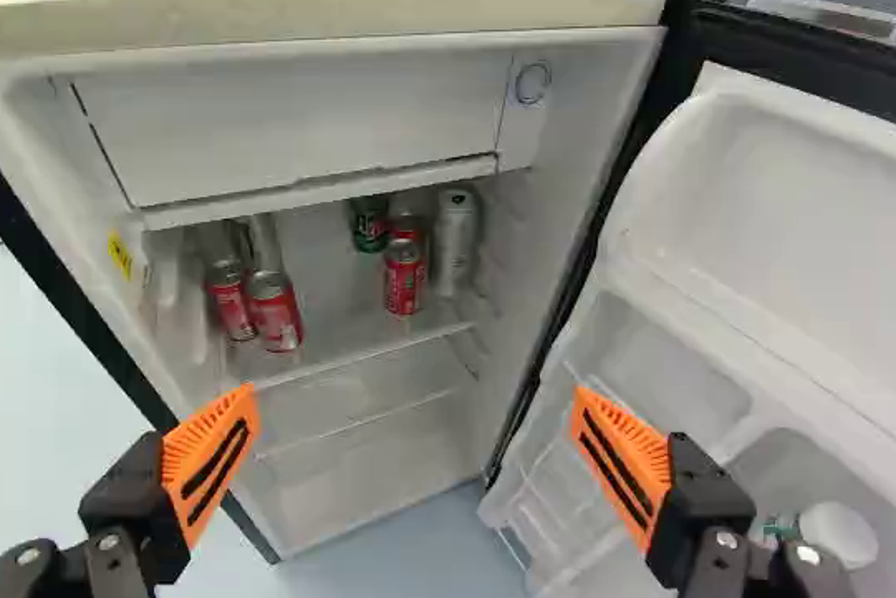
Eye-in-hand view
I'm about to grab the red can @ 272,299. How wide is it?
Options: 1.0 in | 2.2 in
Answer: 2.2 in
